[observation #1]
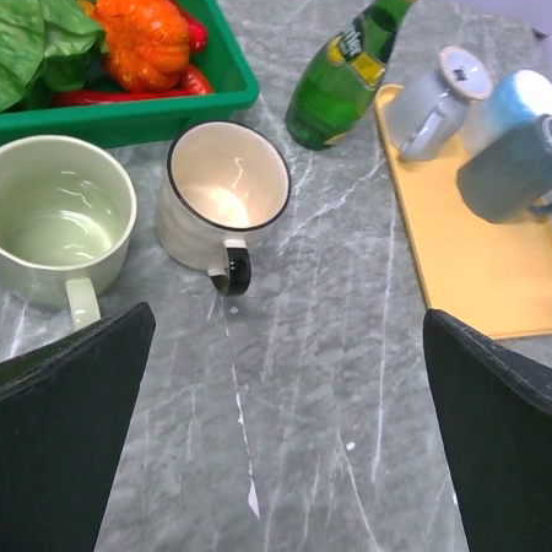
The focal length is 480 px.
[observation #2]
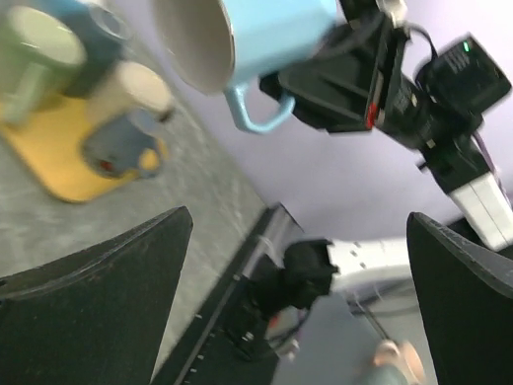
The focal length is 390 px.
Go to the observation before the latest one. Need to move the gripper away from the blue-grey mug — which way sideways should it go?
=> left
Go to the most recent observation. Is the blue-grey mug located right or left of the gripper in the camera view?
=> left
